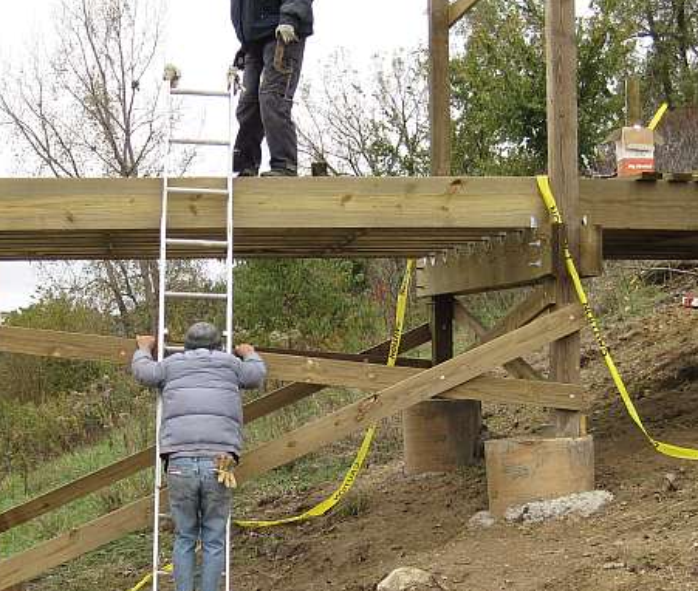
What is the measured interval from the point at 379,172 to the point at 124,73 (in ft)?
24.8

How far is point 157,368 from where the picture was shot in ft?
21.8

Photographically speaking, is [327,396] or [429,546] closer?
[429,546]

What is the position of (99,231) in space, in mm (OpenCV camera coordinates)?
(-1577, -404, 7283)

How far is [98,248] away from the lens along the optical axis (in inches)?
335

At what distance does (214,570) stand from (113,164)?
21.8 meters

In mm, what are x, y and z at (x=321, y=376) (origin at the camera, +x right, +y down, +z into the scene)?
(-176, 514, 7185)

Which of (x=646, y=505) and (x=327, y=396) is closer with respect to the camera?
(x=646, y=505)

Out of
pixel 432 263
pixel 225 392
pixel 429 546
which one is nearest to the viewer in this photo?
pixel 225 392

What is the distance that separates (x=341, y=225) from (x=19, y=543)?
6.92 meters

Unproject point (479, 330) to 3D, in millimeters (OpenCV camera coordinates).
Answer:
(1142, 306, 9963)

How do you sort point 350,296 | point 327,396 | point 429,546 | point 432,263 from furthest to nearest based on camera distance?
1. point 350,296
2. point 327,396
3. point 432,263
4. point 429,546

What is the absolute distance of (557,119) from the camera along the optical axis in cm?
773

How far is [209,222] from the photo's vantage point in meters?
7.18

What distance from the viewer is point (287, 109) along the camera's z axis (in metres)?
8.03

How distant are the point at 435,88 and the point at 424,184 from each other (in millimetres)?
2807

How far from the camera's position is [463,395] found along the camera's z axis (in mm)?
7653

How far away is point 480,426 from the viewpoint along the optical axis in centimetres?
1079

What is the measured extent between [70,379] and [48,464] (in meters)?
4.30

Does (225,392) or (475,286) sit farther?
(475,286)

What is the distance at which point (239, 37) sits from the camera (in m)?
8.45

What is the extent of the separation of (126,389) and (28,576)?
14.4 metres

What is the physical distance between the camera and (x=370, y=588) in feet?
23.6
